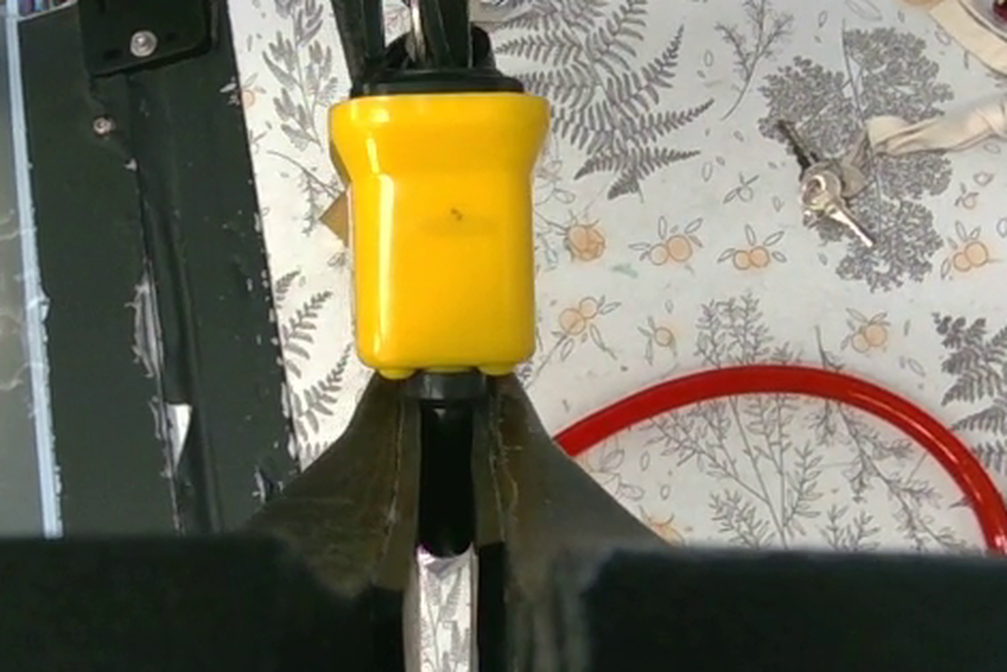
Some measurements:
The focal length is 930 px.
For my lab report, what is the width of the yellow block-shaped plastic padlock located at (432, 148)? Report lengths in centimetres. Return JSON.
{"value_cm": 2.3}
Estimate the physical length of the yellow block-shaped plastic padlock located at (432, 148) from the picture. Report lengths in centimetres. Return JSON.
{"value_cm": 3.3}
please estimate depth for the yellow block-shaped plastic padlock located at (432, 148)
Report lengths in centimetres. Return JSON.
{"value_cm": 11.2}
